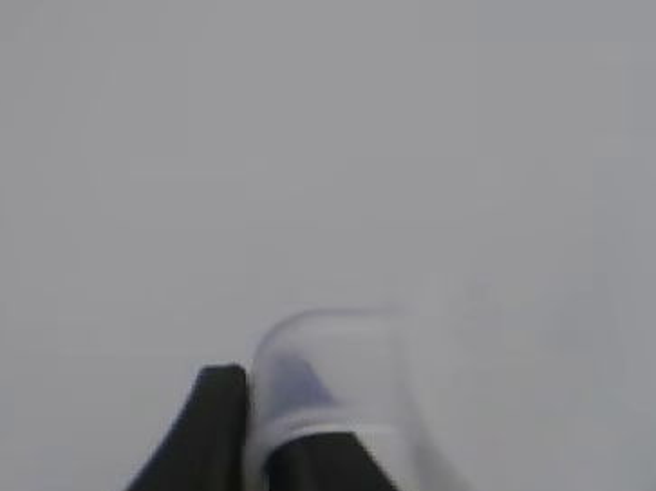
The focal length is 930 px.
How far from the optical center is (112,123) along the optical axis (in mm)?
316

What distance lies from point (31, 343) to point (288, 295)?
8.7cm

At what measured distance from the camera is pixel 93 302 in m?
0.307

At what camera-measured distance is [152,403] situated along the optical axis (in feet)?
1.010

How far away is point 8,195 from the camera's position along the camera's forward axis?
30.5 centimetres

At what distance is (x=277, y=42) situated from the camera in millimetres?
332

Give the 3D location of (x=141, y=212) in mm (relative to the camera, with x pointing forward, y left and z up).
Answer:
(314, 63, 11)

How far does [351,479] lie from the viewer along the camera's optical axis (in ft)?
0.298

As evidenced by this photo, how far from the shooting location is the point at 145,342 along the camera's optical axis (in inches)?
12.18

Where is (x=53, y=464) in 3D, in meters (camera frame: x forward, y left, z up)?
(0.295, 0.088, -0.070)

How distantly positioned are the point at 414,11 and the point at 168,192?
11.3 centimetres

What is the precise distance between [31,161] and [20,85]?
0.027 metres

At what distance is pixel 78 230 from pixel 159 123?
0.046 meters

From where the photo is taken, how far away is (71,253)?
0.307 meters

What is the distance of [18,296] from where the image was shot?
302 millimetres

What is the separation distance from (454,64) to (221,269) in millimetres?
115

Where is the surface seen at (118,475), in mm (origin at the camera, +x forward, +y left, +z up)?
(302, 68, -75)
